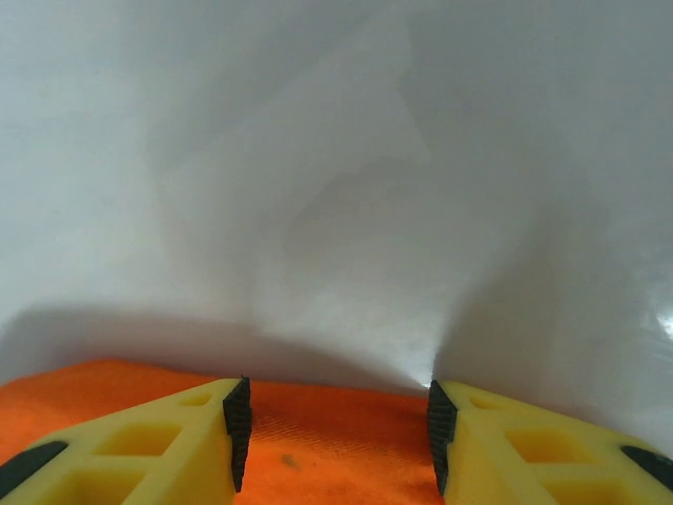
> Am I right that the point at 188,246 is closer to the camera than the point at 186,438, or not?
nope
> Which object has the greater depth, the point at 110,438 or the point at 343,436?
point at 343,436
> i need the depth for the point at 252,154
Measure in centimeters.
8.4
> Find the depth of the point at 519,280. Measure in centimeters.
7.8
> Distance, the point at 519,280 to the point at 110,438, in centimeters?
7.6
